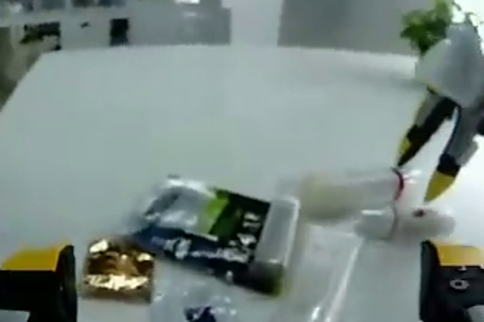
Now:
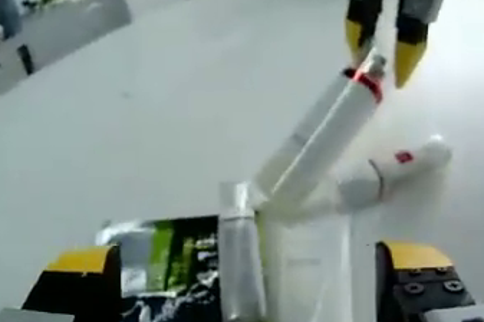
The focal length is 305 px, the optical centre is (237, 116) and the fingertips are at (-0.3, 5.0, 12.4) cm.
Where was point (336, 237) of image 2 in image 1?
[350, 246]
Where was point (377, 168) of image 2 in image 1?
[395, 212]
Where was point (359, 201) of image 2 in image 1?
[374, 230]
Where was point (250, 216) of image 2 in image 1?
[298, 204]
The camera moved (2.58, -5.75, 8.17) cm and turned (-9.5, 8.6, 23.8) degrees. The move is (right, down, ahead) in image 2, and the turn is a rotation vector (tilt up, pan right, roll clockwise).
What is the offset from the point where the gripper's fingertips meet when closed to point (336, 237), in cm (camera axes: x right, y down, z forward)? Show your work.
Match in image 1: (350, 246)
Lens distortion: large, but it has little effect on this depth
Corrected for the turn = (350, 246) rotated by (9.5, -8.6, -23.8) degrees = (326, 144)
Disparity in y = 144 - 237 = -93 px
Pixels from centre = 144 - 116 = 28 px
Depth = (focal length × move down - pixels from centre × move ahead) / disparity = (305 × (-5.75) - 28 × 8.17) / (-93) = (-1753.75 - 228.76) / (-93) = -1982.51 / (-93) = 21.3 cm
Right of the camera ≈ 7.6 cm
Down from the camera ≈ 9.3 cm
From the fingertips = (right, down, depth) - fingertips = (7.6, 9.3, 21.3) - (-0.3, 5.0, 12.4) = (7.9, 4.3, 8.9) cm
Between the fingers? no
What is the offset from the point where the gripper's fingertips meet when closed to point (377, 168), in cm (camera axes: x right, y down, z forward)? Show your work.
Match in image 1: (395, 212)
Lens distortion: large, but it has little effect on this depth
Corrected for the turn = (395, 212) rotated by (9.5, -8.6, -23.8) degrees = (352, 100)
Disparity in y = 100 - 168 = -68 px
Pixels from centre = 100 - 116 = -16 px
Depth = (focal length × move down - pixels from centre × move ahead) / disparity = (305 × (-5.75) - (-16) × 8.17) / (-68) = (-1753.75 - (-130.72)) / (-68) = -1623.03 / (-68) = 23.9 cm
Right of the camera ≈ 11.8 cm
Down from the camera ≈ 4.4 cm
From the fingertips = (right, down, depth) - fingertips = (11.8, 4.4, 23.9) - (-0.3, 5.0, 12.4) = (12.1, -0.6, 11.5) cm
Between the fingers? no
